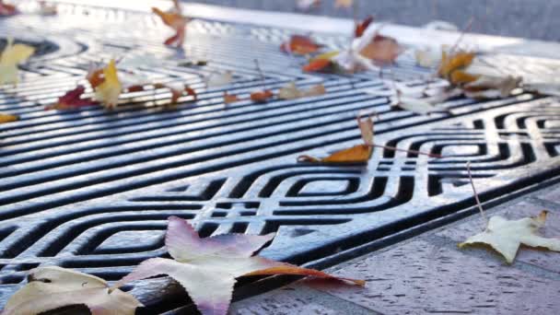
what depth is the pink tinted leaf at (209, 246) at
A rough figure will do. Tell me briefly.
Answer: The pink tinted leaf at (209, 246) sits about 729 mm away.
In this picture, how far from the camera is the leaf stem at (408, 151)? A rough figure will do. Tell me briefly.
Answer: Depth: 941 mm.
